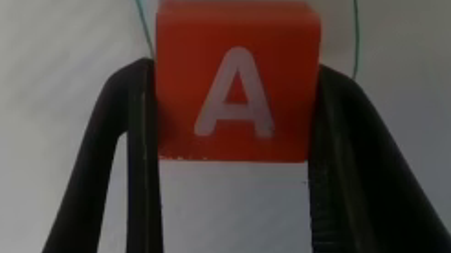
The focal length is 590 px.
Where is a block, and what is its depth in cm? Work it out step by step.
Pixel: (237, 43)
Opposite edges: (156, 79), (316, 79)
Size in pixels = 316 − 156 = 160 px
True size ≈ 3.0 cm
Distance from the camera = focal length × true size ÷ size in pixels = 590 × 3.0 ÷ 160 = 11.1 cm
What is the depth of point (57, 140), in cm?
14.0
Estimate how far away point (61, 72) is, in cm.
13.4
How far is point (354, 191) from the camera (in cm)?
8.8
